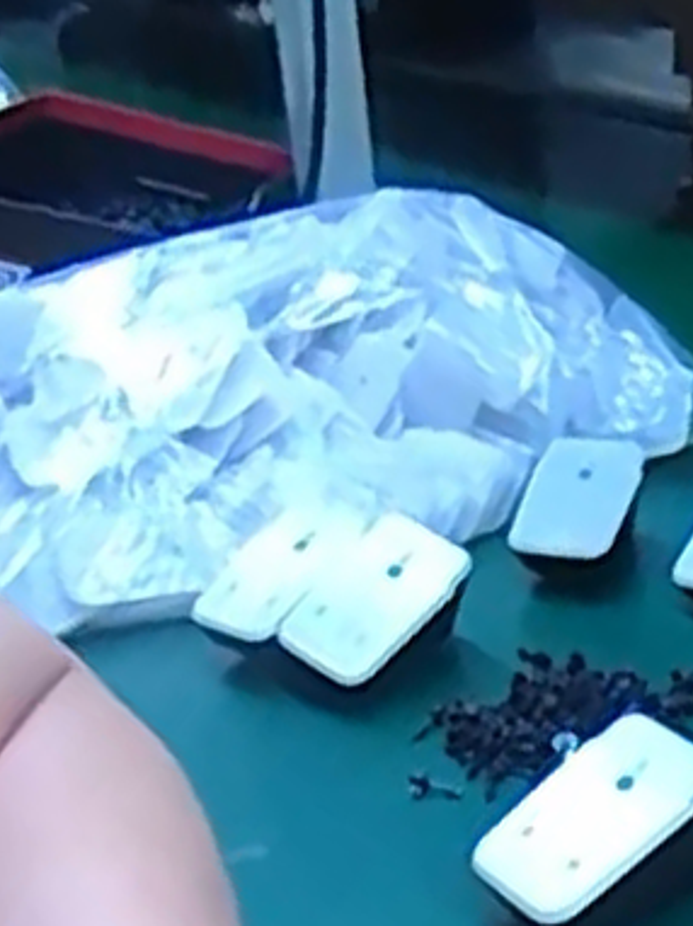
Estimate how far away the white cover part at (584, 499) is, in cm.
66.7
